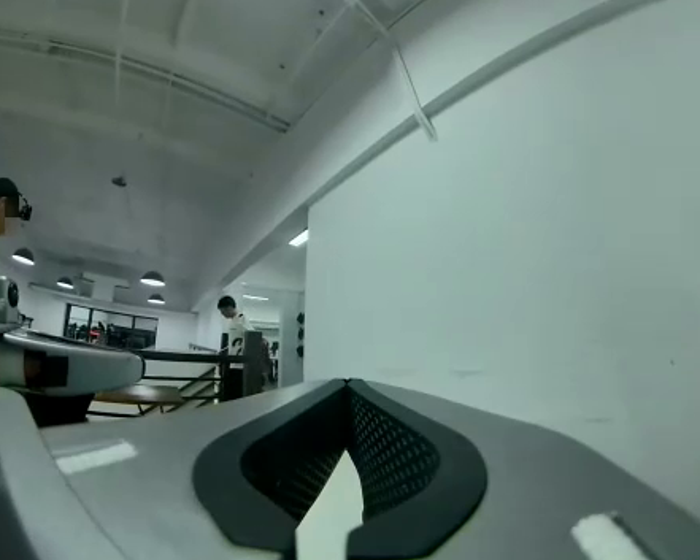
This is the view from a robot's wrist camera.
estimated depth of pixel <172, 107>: 1.86 meters
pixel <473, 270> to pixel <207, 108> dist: 2.93 meters
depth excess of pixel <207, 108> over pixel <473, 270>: 1.27 meters
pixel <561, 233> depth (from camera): 0.51 meters
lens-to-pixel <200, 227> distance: 4.33 meters
